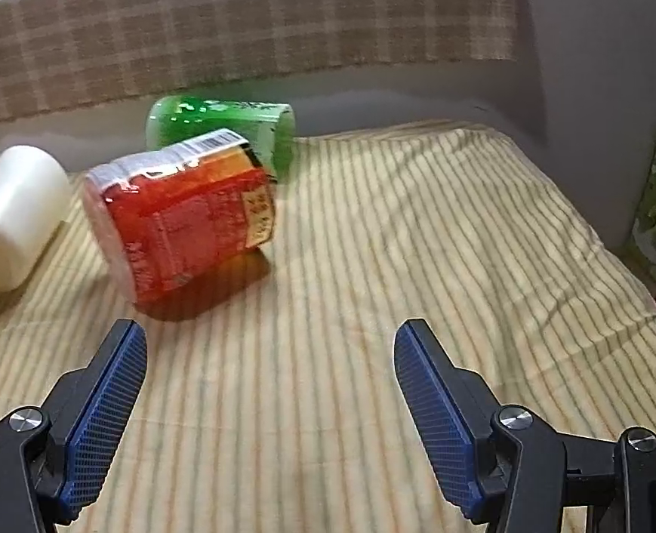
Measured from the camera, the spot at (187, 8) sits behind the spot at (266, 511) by 170 millimetres.
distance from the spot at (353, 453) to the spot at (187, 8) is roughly 359 millimetres
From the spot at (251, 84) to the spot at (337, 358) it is 278 millimetres.
